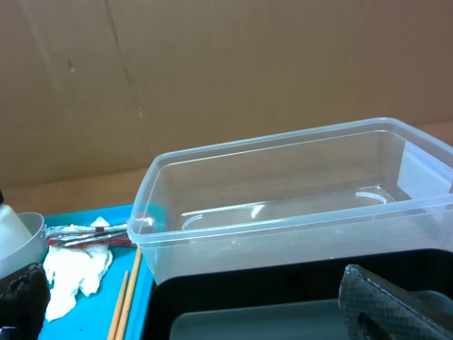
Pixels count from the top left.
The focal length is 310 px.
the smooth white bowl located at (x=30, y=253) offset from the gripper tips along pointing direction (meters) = 0.235
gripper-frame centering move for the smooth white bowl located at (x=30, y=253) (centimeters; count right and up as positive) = [-20.8, -18.9]
